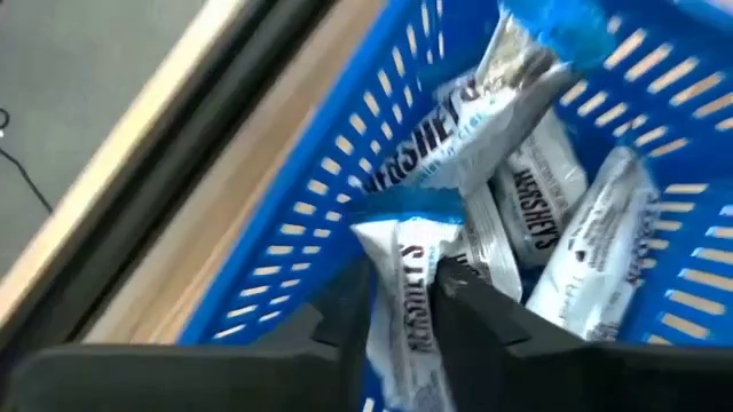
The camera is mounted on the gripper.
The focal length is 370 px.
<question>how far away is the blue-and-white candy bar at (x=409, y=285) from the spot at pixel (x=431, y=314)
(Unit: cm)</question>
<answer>0.9 cm</answer>
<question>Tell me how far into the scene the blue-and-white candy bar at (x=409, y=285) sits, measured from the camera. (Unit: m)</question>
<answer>0.096 m</answer>
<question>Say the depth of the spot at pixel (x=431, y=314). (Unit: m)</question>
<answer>0.096 m</answer>
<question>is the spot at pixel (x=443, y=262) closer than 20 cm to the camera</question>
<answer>Yes</answer>
